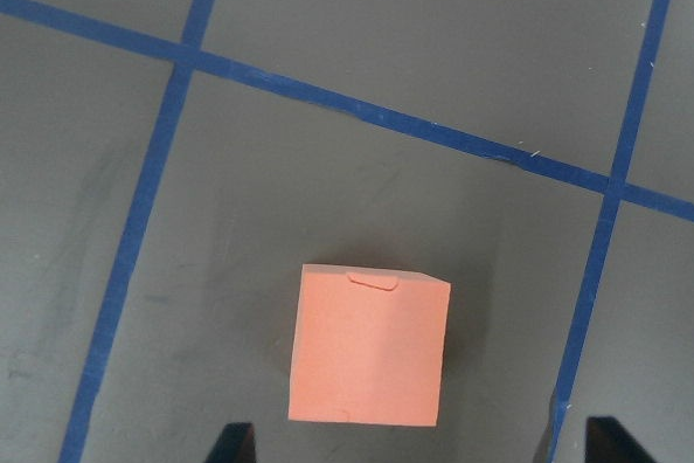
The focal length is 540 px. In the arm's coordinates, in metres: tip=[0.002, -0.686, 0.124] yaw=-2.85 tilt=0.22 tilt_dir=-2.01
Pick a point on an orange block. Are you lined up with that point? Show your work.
Orange block: at (369, 323)
Spot straight below the gripper: (382, 383)
Error right in the image ≈ -0.006 m
Error up in the image ≈ 0.026 m
Image right, in the arm's axes = (cos(yaw), sin(yaw)) = (cos(-2.85), sin(-2.85)) = (-0.958, -0.287)
Image up, in the arm's axes = (-sin(yaw), cos(yaw)) = (0.287, -0.958)
Move = error right × image right + error up × image up = -0.006 × (-0.958, -0.287) + 0.026 × (0.287, -0.958) = (0.013, -0.023) m
Goal = tip + move = (0.002, -0.686) + (0.013, -0.023) = (0.015, -0.709) m
Distance to move = √(0.013² + (-0.023)²) = 0.026 m
Lined up (within 0.02 m)? 0.026 ≥ 0.02, so no
